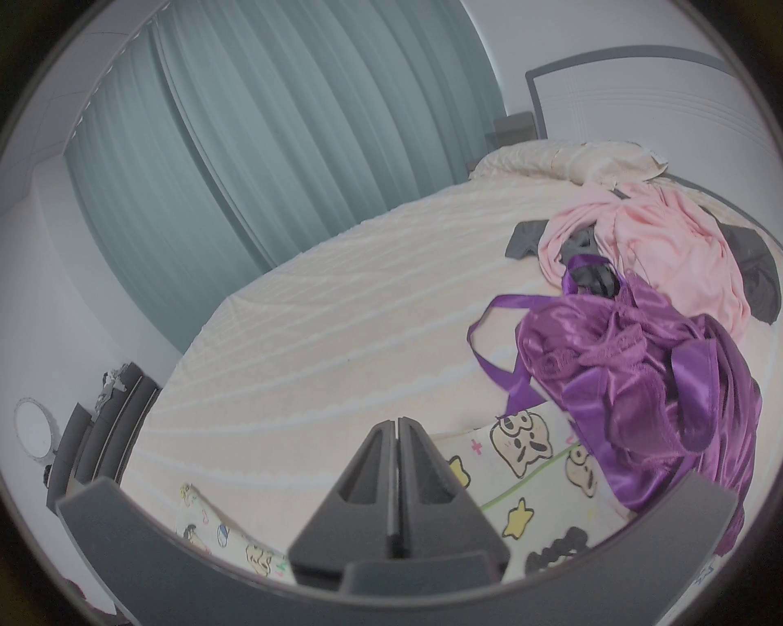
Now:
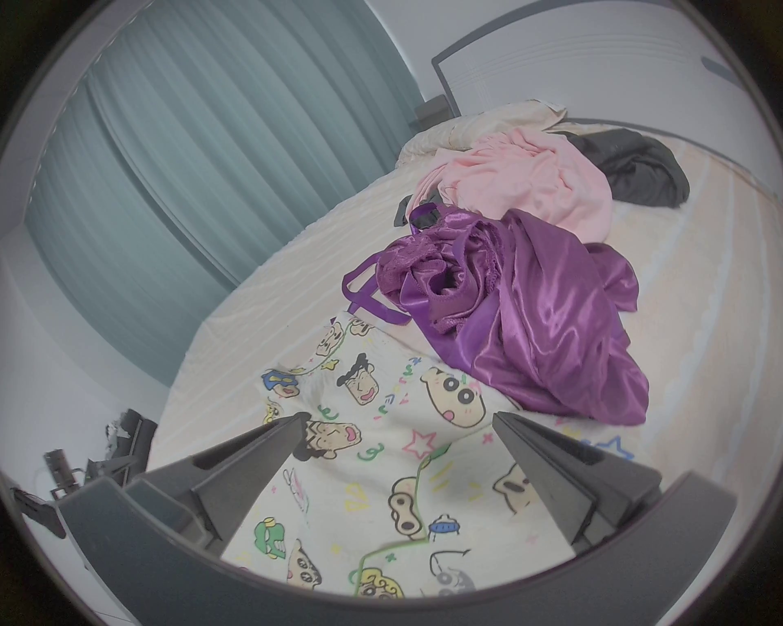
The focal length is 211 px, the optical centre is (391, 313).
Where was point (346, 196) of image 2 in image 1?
[411, 196]
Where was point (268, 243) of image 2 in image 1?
[314, 229]
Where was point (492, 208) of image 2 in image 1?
[681, 299]
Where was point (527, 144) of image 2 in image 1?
[686, 216]
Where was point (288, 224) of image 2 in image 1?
[340, 214]
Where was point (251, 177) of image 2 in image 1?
[310, 155]
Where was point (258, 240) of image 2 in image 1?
[304, 224]
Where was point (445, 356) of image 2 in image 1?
[621, 493]
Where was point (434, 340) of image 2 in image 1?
[610, 468]
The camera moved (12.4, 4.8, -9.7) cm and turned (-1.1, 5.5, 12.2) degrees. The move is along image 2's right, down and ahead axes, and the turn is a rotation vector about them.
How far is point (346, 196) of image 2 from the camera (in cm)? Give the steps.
Match in image 1: (411, 196)
Lens distortion: too large to triangulate
Depth by eye ≈ 118.5 cm
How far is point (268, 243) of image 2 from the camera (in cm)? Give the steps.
Match in image 1: (314, 229)
Lens distortion: too large to triangulate
Depth by eye ≈ 118.0 cm
